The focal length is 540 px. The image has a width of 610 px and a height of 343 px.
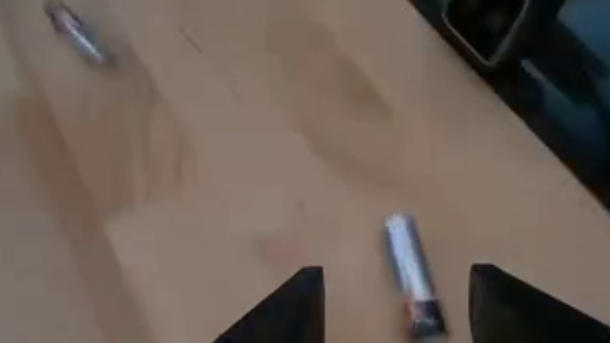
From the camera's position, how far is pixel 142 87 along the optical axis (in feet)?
0.82

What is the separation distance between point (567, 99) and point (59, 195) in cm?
22.7

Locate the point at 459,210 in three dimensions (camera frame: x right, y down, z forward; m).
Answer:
(0.066, 0.017, 0.228)

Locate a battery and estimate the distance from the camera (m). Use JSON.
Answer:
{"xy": [414, 275], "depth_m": 0.199}

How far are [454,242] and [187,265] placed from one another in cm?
10.7

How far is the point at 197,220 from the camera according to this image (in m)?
0.21

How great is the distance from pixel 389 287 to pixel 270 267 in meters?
0.05

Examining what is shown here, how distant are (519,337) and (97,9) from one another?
0.26 metres

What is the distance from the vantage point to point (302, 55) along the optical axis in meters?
0.27

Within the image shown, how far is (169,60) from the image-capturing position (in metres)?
0.26

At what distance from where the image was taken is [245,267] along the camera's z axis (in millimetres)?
204

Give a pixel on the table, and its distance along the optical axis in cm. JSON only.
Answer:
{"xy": [137, 193], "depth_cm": 21.8}

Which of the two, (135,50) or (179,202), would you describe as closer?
(179,202)

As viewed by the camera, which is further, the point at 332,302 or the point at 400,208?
the point at 400,208

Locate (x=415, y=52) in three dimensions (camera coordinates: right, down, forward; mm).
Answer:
(58, -62, 282)

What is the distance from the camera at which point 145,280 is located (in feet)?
0.65

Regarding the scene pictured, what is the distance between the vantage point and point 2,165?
0.22 m

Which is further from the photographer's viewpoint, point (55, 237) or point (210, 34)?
point (210, 34)

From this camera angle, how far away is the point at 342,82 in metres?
0.26
